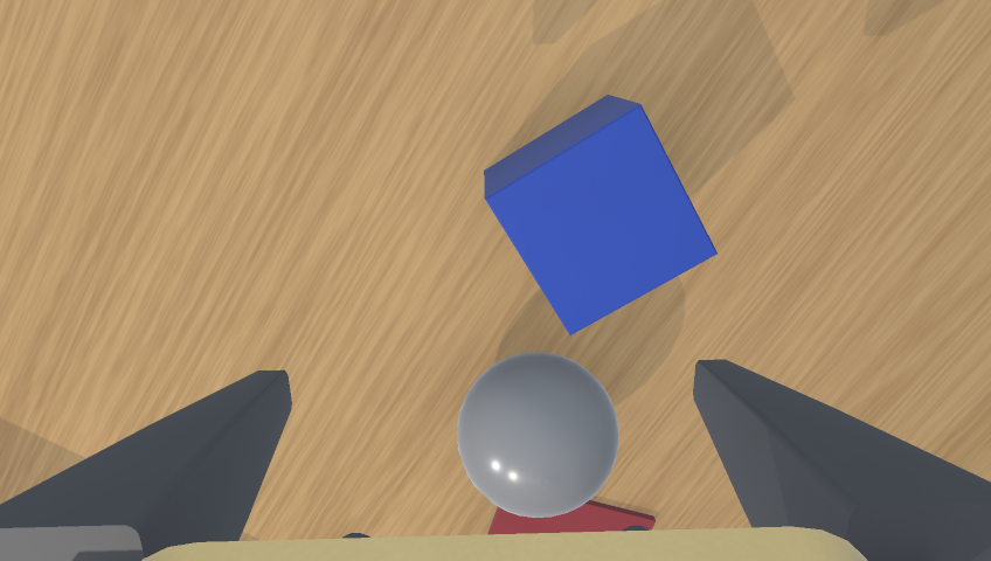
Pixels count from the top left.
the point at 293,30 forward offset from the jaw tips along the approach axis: 9.5cm
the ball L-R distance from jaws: 1.5cm right
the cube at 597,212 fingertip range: 6.2cm
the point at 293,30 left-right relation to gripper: left
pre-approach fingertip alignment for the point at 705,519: 9.2cm right, 11.7cm down
